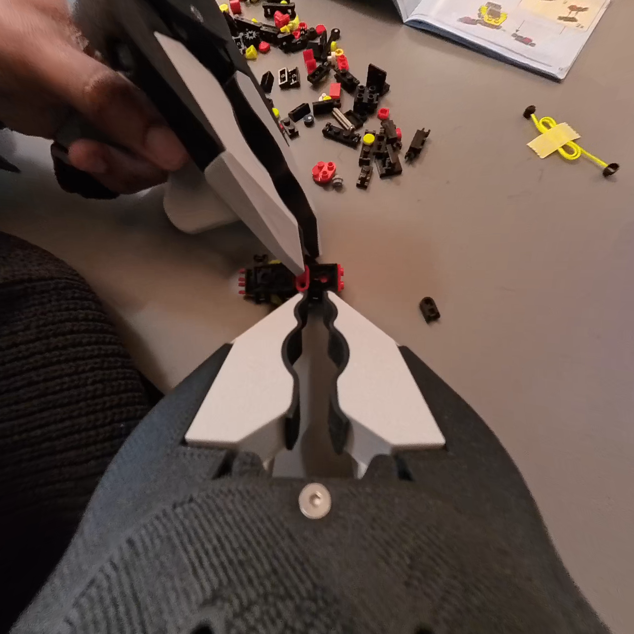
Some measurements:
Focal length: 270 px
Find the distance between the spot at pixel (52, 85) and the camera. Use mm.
about 107 millimetres
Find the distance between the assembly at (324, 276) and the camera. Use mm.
about 155 millimetres
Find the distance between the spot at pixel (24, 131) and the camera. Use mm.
about 138 millimetres
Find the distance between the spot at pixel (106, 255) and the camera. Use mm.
about 186 millimetres
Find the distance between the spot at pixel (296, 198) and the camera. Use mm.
about 151 millimetres
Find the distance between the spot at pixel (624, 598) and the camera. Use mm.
about 124 millimetres
